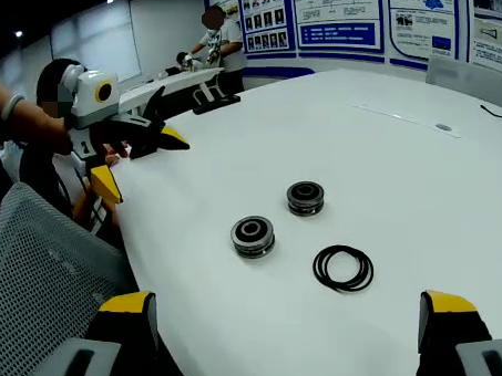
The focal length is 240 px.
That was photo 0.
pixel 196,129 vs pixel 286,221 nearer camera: pixel 286,221
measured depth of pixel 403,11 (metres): 1.283
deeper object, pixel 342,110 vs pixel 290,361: pixel 342,110
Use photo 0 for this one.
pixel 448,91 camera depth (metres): 0.646
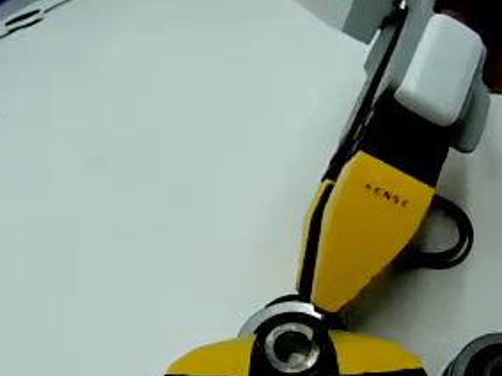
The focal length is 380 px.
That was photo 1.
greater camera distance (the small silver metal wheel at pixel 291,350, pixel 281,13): pixel 281,13
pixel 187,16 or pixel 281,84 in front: pixel 281,84
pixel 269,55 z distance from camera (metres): 0.335
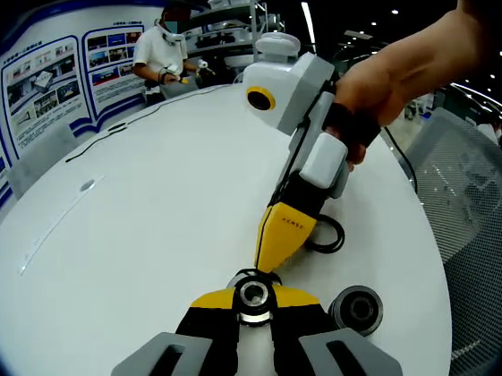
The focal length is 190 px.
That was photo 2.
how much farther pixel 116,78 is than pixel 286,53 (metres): 1.408
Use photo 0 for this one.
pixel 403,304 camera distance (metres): 0.139
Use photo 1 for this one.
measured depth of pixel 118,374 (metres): 0.137
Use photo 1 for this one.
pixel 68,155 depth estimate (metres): 0.256
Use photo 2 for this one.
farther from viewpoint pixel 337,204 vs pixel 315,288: pixel 337,204
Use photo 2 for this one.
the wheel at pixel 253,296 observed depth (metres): 0.120
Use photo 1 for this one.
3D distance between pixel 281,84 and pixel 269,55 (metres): 0.059
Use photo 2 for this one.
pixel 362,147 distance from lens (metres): 0.153
